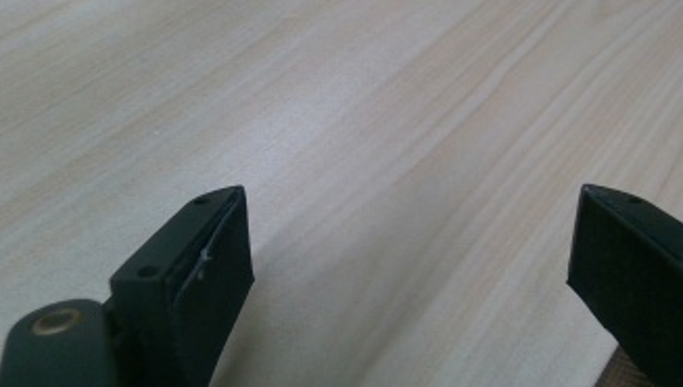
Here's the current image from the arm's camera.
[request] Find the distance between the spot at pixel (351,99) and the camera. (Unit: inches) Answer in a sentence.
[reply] The depth is 5.8in.
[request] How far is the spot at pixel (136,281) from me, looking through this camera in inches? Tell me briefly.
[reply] Somewhere near 2.6in.
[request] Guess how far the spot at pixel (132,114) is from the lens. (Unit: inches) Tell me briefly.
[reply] Depth: 5.3in.
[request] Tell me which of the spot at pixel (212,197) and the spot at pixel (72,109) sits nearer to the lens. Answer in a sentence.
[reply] The spot at pixel (212,197) is closer to the camera.
